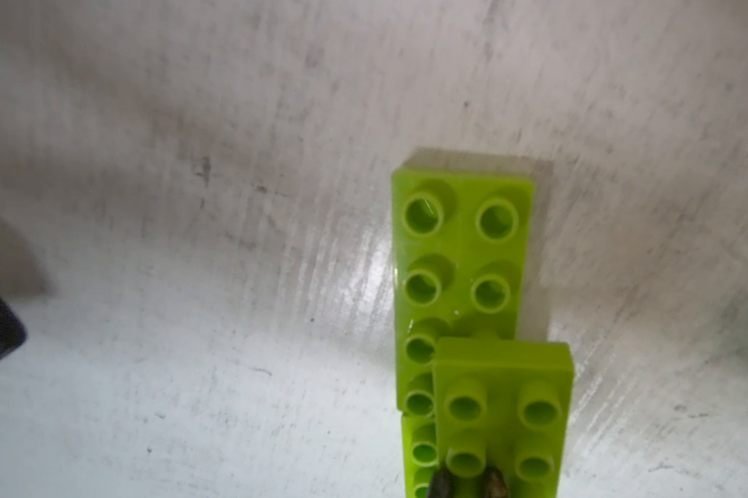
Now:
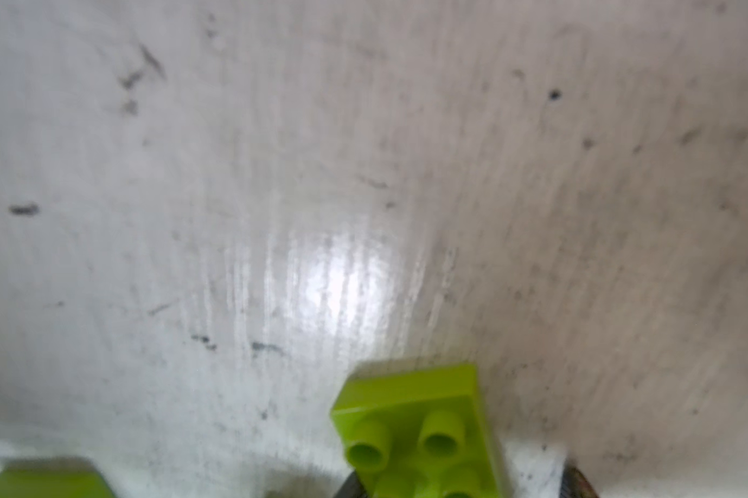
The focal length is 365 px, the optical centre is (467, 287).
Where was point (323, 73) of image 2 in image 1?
out of view
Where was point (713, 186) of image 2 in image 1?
out of view
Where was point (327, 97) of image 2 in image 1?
out of view
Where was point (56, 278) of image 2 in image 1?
out of view
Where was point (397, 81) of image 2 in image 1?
out of view
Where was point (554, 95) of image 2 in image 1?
out of view
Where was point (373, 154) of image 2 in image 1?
out of view
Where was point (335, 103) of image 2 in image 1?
out of view
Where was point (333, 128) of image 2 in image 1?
out of view
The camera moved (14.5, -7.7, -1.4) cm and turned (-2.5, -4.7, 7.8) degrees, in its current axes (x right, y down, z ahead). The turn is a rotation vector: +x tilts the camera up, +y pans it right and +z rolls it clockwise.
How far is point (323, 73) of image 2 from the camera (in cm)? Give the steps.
Same point in image 1: out of view, so can't triangulate
Depth ≈ 6.2 cm
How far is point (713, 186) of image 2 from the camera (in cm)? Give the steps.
Same point in image 1: out of view, so can't triangulate
Depth ≈ 6.8 cm
